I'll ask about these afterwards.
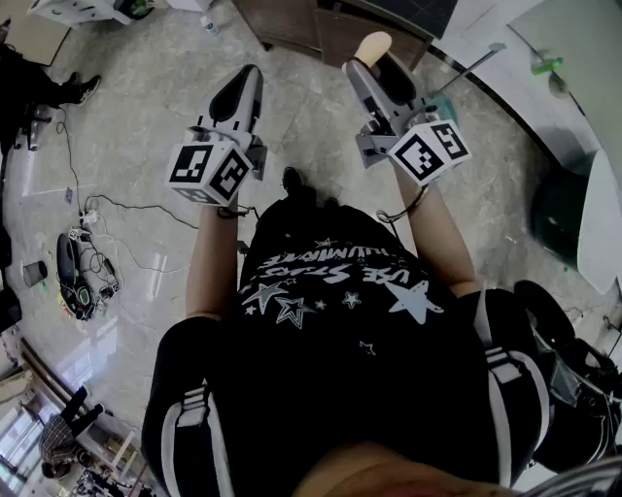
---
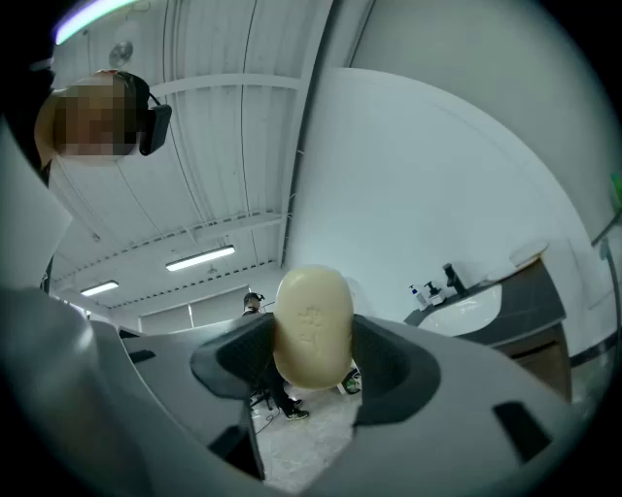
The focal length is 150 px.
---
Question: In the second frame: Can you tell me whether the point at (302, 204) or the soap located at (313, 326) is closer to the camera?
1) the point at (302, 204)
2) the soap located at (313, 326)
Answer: 2)

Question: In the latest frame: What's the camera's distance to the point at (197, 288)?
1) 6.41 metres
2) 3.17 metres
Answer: 2)

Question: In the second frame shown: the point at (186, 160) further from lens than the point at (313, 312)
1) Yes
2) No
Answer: 1)

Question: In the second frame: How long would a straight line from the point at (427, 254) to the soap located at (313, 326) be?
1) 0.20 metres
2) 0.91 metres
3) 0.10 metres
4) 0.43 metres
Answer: 2)

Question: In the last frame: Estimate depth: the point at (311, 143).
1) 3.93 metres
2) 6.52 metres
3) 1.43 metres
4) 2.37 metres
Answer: 3)

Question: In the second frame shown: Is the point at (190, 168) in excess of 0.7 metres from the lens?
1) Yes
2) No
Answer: 1)

